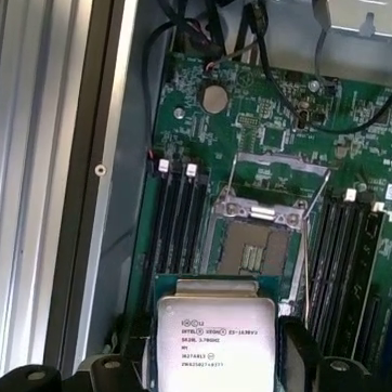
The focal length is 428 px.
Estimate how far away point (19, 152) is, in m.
0.362
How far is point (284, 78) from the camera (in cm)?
31.4
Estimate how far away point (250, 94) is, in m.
0.317
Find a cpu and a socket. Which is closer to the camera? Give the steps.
Cpu: at (215, 349), depth ≈ 13.8 cm
Socket: at (256, 247), depth ≈ 32.2 cm
Compare the depths: 13.8 < 32.2
Closer to the camera: cpu
